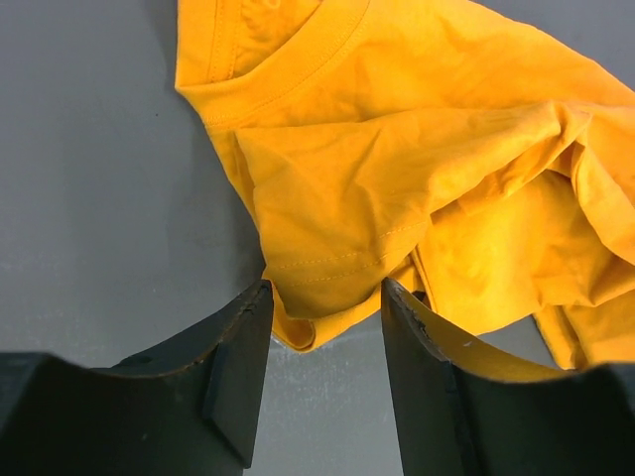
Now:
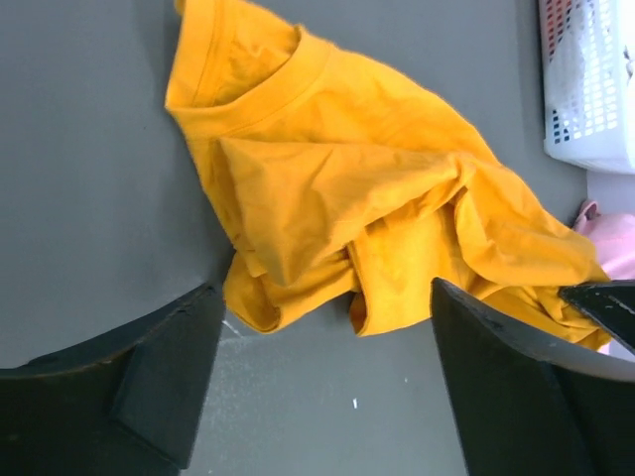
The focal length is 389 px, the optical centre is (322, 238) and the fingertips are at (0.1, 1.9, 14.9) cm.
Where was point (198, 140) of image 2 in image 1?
[217, 123]
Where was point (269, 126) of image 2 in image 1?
[302, 95]
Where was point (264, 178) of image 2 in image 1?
[289, 176]
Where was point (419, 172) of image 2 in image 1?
[501, 135]
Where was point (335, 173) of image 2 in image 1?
[385, 158]
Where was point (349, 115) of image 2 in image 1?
[407, 70]
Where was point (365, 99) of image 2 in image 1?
[428, 46]
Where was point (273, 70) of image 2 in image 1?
[300, 24]
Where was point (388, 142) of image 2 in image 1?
[465, 100]
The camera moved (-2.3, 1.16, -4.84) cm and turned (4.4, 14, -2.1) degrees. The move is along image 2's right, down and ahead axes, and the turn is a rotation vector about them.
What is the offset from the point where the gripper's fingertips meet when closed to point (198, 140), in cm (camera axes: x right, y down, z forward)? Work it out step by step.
In image 1: (217, 123)
Lens distortion: small
Corrected for the turn = (217, 123) rotated by (-4.4, -14, 2.1) degrees = (113, 139)
Shift in x = 113 - 198 = -85 px
Pixels from centre = 113 - 322 = -209 px
Depth = (focal length × move right - pixels from centre × move ahead) / shift = (389 × (-2.3) - (-209) × (-4.84)) / (-85) = (-894.7 - 1011.56) / (-85) = -1906.26 / (-85) = 22.4 cm
Right of the camera = (x - centre x) × depth / focal length = (198 - 322) × 22.4 / 389 = -7.1 cm
Down from the camera = (y - centre y) × depth / focal length = (140 - 238) × 22.4 / 389 = -5.6 cm
From the fingertips = (right, down, depth) - fingertips = (-7.1, -5.6, 22.4) - (0.1, 1.9, 14.9) = (-7.2, -7.5, 7.5) cm
Between the fingers? no
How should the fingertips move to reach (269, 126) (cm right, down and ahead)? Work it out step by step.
In image 1: (302, 95)
Lens distortion: small
Corrected for the turn = (302, 95) rotated by (-4.4, -14, 2.1) degrees = (210, 121)
Shift in x = 210 - 269 = -59 px
Pixels from centre = 210 - 322 = -112 px
Depth = (focal length × move right - pixels from centre × move ahead) / shift = (389 × (-2.3) - (-112) × (-4.84)) / (-59) = (-894.7 - 542.08) / (-59) = -1436.78 / (-59) = 24.4 cm
Right of the camera = (x - centre x) × depth / focal length = (269 - 322) × 24.4 / 389 = -3.3 cm
Down from the camera = (y - centre y) × depth / focal length = (126 - 238) × 24.4 / 389 = -7.0 cm
From the fingertips = (right, down, depth) - fingertips = (-3.3, -7.0, 24.4) - (0.1, 1.9, 14.9) = (-3.4, -8.9, 9.5) cm
Between the fingers? no
